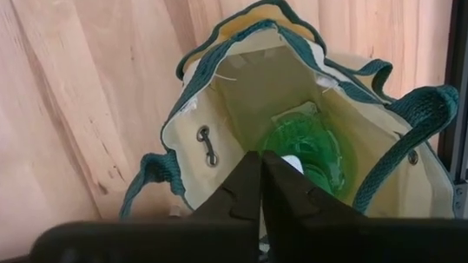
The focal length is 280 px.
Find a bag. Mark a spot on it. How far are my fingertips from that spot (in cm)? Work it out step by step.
Where the fingertips would meet: at (261, 162), depth ≈ 10.9 cm
Bag: at (260, 72), depth ≈ 26.8 cm
Ahead = object depth - fingertip depth = 26.8 - 10.9 = 15.9 cm
Right of the fingertips ≈ 1.4 cm
Down from the fingertips ≈ -5.9 cm
Total distance = sqrt(ahead^2 + right^2 + down^2) = sqrt(15.9^2 + 1.4^2 + (-5.9)^2) = 17.0 cm
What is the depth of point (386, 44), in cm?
27.5
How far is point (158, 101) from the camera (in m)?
0.27
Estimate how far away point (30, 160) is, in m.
0.27
